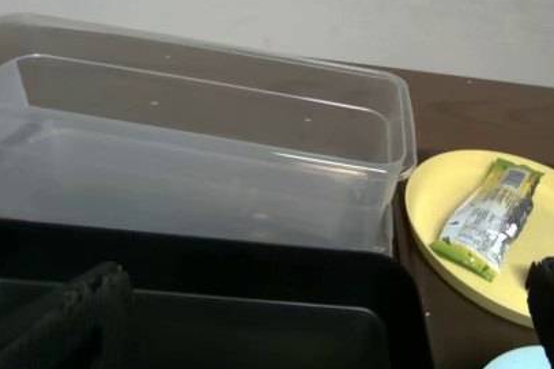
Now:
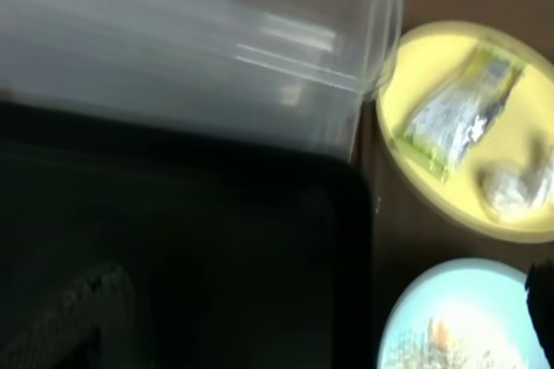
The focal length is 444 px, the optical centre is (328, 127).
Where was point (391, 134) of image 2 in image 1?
[426, 245]
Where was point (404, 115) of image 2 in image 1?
[436, 225]
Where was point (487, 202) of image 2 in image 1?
hidden
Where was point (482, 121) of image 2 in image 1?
[513, 220]
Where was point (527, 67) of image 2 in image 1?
[543, 176]
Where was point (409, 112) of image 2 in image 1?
[439, 222]
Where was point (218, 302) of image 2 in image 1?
out of view
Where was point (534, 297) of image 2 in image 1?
on the gripper
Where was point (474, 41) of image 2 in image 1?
[487, 159]
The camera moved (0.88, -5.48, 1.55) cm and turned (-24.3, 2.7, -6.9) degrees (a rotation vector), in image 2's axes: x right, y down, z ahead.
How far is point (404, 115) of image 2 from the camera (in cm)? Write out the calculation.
In image 1: (436, 225)
Lens distortion: small
Without the rotation = (436, 225) rotated by (24.3, -2.7, 6.9) degrees = (412, 45)
Shift in y = 45 - 115 = -70 px
Pixels from centre = 45 - 127 = -82 px
Depth = (focal length × move down - pixels from centre × move ahead) / shift = (444 × (-5.48) - (-82) × 1.55) / (-70) = (-2433.12 - (-127.1)) / (-70) = -2306.02 / (-70) = 32.9 cm
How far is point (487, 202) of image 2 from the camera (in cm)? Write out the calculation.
In image 1: hidden, so can't triangulate
Depth ≈ 31.5 cm
